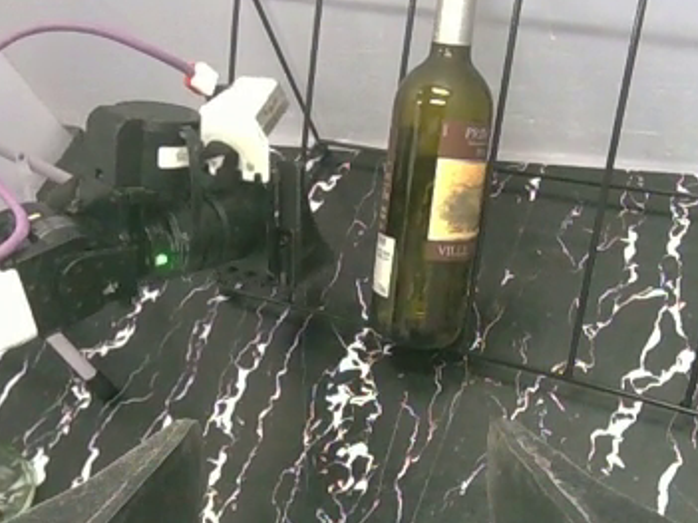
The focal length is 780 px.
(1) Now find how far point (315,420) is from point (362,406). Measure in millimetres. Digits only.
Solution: 41
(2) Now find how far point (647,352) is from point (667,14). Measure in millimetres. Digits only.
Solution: 250
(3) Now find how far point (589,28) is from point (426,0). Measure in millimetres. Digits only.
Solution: 134
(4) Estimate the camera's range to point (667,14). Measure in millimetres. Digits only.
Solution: 589
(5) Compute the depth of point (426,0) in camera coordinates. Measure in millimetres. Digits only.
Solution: 665
